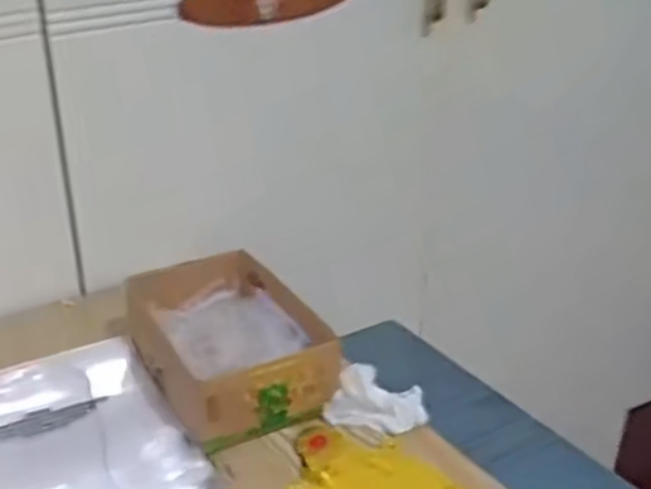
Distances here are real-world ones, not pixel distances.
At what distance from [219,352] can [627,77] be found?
0.907 meters

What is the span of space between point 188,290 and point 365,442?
8.81 inches

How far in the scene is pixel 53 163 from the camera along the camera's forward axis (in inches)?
31.23

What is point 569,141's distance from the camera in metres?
1.438

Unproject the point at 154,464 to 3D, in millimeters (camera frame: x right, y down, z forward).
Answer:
(-128, 165, 604)

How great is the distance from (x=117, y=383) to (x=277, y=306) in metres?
0.155

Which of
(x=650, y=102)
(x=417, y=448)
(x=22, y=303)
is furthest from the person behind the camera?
(x=650, y=102)

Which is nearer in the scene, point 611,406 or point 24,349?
point 24,349

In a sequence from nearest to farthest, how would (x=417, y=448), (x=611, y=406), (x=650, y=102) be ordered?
(x=417, y=448), (x=650, y=102), (x=611, y=406)

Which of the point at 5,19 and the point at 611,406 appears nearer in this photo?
the point at 5,19

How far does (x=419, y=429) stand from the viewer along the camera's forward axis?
25.94 inches

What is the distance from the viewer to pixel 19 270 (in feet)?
2.621

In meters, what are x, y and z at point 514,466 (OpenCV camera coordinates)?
(0.156, 0.186, 0.712)

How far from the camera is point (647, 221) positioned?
4.775ft

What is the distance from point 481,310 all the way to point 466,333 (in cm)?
5.2

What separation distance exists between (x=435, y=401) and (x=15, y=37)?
1.678 feet

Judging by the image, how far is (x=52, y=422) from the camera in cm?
64.3

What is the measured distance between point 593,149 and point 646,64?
0.566 ft

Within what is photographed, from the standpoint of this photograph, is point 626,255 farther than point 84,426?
Yes

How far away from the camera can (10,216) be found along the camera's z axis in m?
0.781

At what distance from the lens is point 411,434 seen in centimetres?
65.1

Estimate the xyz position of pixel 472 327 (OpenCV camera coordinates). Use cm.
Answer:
(27.7, 16.0, 163.4)

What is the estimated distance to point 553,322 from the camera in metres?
1.625
